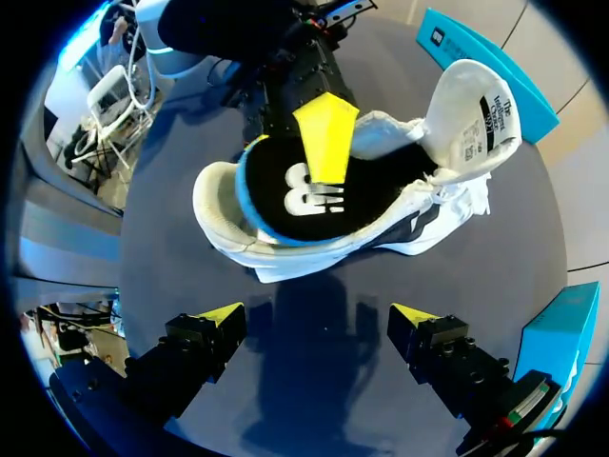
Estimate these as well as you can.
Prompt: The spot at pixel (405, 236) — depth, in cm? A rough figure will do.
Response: approx. 15 cm

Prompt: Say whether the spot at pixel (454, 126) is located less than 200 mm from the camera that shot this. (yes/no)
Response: yes

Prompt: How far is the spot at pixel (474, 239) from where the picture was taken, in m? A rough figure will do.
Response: approx. 0.20 m

